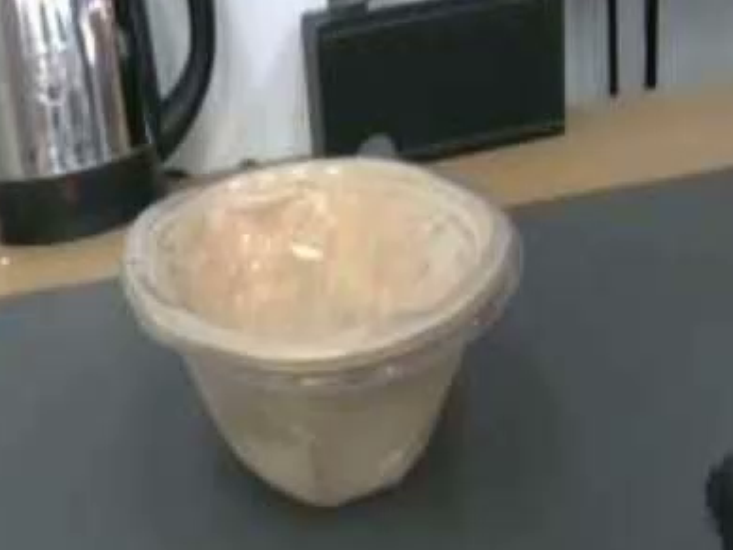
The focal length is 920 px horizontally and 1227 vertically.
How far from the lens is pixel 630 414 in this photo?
0.37 meters

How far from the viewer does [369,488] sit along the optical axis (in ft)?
1.08

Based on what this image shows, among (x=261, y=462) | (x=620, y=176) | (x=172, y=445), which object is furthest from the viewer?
(x=620, y=176)

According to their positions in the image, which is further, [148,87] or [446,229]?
[148,87]

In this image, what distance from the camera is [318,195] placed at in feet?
1.48

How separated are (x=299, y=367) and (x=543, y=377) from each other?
16.0 cm

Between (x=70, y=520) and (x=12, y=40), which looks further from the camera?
(x=12, y=40)

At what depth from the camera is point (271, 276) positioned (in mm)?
429

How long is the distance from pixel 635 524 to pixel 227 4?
0.63m

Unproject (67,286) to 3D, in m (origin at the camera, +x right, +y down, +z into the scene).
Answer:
(-0.204, 0.006, 0.612)

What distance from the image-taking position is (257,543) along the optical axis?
31.4 centimetres

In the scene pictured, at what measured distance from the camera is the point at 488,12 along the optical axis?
76.8 cm

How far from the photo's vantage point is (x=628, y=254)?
1.738ft

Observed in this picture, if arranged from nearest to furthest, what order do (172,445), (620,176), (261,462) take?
(261,462) → (172,445) → (620,176)

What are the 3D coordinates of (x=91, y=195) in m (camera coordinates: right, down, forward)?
(-0.219, -0.047, 0.726)

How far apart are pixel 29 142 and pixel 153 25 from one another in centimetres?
16.6

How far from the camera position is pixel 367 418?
0.988ft

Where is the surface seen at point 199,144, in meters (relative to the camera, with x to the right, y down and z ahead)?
(-0.158, -0.090, 0.875)

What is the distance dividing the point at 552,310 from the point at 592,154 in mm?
278

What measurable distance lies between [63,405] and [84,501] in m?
0.10

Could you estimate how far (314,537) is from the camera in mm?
314

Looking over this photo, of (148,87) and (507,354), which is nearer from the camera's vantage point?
(507,354)

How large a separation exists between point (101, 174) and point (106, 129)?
2.7 cm
